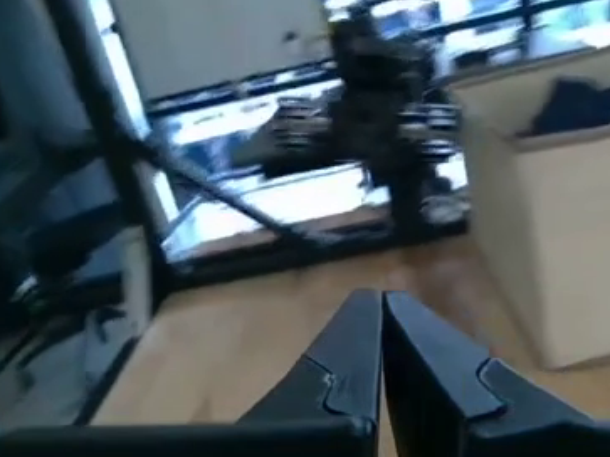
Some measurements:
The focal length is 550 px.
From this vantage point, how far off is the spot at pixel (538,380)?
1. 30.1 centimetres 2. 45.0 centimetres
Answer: 2.
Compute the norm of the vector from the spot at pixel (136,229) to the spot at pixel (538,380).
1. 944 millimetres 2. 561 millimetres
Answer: 2.
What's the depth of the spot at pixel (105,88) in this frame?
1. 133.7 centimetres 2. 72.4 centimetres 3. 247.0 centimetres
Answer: 2.
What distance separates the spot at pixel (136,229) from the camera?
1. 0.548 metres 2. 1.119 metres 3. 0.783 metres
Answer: 3.
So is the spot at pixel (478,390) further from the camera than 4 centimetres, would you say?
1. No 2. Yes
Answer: 2.
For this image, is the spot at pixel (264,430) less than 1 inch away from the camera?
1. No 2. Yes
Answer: 1.
